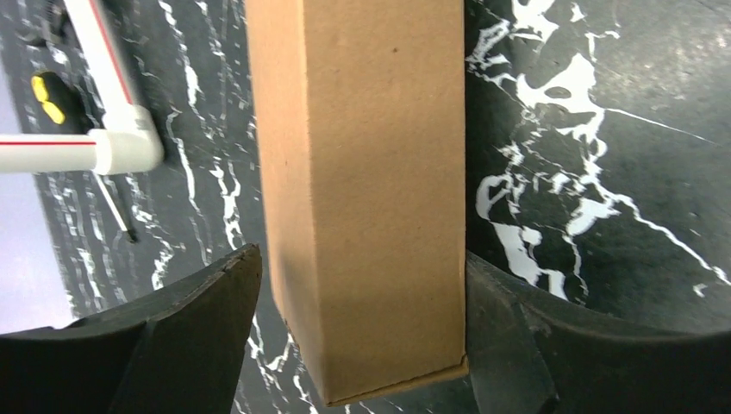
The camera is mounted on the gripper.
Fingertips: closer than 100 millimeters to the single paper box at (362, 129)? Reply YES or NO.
YES
